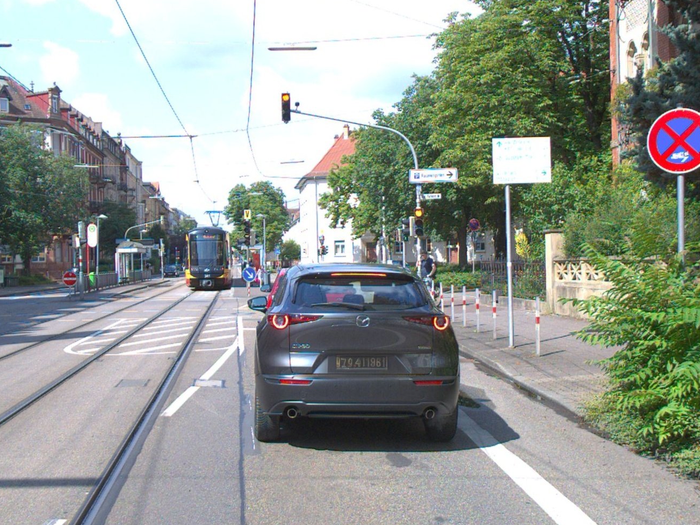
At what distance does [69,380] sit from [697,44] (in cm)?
965

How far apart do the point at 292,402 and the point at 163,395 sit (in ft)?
11.9

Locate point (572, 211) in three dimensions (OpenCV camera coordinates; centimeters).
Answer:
(548, -120, 2165)

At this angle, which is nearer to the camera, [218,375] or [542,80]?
[218,375]

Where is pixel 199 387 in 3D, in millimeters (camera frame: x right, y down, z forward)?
(-1889, 1496, 10807)

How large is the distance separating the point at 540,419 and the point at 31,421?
5152 mm

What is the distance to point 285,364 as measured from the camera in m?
7.01

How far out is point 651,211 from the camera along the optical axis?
1901cm

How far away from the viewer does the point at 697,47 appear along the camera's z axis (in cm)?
1208

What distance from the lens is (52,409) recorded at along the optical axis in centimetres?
920

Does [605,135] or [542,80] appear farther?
[605,135]

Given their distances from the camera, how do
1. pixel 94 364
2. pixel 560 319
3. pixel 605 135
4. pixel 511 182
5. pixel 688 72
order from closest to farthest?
pixel 688 72 < pixel 94 364 < pixel 511 182 < pixel 560 319 < pixel 605 135

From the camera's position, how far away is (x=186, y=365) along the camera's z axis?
1306 centimetres

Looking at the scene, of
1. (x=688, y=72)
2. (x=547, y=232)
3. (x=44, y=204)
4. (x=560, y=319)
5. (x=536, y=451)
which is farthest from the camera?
(x=44, y=204)

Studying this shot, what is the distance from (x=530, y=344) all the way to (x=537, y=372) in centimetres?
278

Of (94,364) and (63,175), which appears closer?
(94,364)

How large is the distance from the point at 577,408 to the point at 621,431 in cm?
173

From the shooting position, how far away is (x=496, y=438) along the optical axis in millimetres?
7907

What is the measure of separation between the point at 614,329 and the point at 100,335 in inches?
527

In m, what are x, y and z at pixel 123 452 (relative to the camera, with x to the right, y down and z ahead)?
(-1.84, 1.48, 6.99)

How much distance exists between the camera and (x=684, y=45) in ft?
39.8

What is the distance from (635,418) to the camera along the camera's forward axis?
8052 mm

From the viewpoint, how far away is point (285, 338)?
7.07 metres
